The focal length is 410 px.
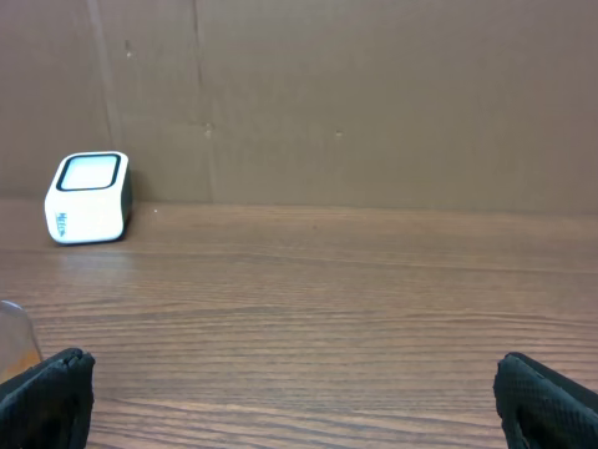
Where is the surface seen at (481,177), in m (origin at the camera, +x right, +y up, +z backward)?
(0.274, 0.070, -0.601)

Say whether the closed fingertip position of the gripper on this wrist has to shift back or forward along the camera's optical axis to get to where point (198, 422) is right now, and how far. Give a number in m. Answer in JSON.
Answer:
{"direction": "forward", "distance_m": 0.194}

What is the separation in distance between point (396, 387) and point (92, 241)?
1.342 ft

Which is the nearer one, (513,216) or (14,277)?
(14,277)

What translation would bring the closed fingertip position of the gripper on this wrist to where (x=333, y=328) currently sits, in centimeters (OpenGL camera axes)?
(3.1, -6.2, -28.2)

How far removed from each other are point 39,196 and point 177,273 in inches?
14.72

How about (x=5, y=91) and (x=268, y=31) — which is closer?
(x=268, y=31)

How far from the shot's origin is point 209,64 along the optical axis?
1.836 feet

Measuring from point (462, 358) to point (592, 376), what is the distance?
102 mm

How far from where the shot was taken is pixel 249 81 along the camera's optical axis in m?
0.566

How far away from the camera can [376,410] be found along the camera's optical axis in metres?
0.297

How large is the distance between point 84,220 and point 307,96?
335 mm

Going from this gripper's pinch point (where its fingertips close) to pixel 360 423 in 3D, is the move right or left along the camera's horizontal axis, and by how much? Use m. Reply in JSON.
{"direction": "right", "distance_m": 0.043}

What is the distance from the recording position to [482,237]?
54.2cm

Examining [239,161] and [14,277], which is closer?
[14,277]

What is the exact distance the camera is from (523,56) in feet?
1.726

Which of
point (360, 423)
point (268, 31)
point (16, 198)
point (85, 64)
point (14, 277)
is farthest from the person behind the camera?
point (16, 198)

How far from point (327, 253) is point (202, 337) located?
0.635ft

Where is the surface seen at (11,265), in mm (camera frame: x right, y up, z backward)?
(-339, -48, -477)

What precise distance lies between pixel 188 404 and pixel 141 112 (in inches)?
17.54

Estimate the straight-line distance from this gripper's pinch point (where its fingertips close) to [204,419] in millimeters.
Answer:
233

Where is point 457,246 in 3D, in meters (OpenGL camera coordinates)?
(0.205, -0.028, -0.520)

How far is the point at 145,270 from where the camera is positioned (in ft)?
1.538

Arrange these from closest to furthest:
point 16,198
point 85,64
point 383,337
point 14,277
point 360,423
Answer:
point 360,423 → point 383,337 → point 14,277 → point 85,64 → point 16,198

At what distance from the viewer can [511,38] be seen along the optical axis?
51.8cm

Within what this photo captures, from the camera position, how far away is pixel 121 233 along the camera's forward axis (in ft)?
1.727

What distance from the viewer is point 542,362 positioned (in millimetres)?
339
